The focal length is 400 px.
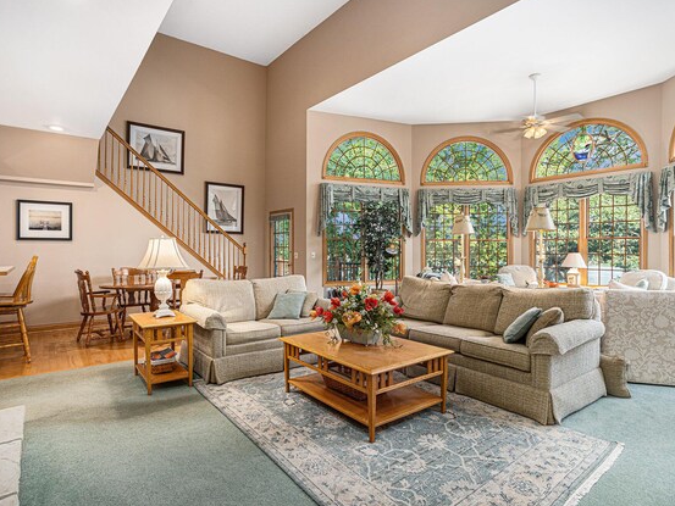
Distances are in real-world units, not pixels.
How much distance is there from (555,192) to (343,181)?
395 cm

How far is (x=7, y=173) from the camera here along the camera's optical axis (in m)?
5.18

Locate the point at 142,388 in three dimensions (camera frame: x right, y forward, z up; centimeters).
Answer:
(-171, 347, -119)

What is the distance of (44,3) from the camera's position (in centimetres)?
243

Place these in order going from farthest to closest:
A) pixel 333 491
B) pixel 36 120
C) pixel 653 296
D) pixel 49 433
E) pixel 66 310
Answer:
pixel 66 310 > pixel 36 120 > pixel 653 296 > pixel 49 433 > pixel 333 491

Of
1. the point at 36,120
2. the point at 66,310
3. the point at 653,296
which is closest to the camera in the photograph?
the point at 653,296

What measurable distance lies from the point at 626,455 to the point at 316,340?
213 cm

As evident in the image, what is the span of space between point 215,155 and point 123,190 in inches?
77.2

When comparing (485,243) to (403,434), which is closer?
(403,434)

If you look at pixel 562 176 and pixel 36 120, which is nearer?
pixel 36 120

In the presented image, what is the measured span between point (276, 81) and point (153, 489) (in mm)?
7996

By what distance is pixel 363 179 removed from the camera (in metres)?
7.74

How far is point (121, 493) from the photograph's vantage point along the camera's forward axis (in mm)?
1994

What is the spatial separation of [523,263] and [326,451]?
22.2 feet

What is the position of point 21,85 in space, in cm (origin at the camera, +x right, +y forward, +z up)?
(-292, 362, 155)

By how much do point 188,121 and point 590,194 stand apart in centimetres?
756

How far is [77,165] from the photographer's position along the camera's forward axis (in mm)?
5483

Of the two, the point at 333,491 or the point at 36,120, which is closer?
the point at 333,491

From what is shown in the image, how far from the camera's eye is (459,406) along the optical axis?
10.3 feet

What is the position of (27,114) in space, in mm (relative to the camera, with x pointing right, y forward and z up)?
(-3450, 4352, 1548)

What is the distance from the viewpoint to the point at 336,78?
6.64 m

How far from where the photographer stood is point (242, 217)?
8.32m

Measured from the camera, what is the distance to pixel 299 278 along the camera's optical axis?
15.9ft
